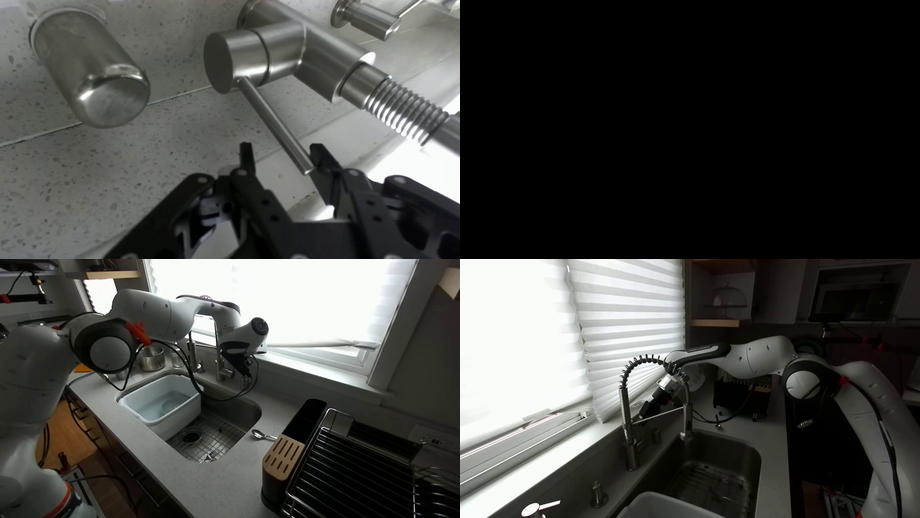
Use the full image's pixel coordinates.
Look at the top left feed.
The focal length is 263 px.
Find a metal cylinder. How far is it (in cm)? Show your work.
Pixel: (93, 72)
Endpoints: (57, 86), (120, 45)
Span in the image = √((120 - 57)² + (86 - 45)²) = 75 px
True span ≈ 3.9 cm
Distance from the camera = focal length × true span / span in the image = 263 × 3.9 / 75 = 13.7 cm
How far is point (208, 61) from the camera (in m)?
0.20
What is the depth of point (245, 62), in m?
0.18
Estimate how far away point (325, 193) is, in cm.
14.0
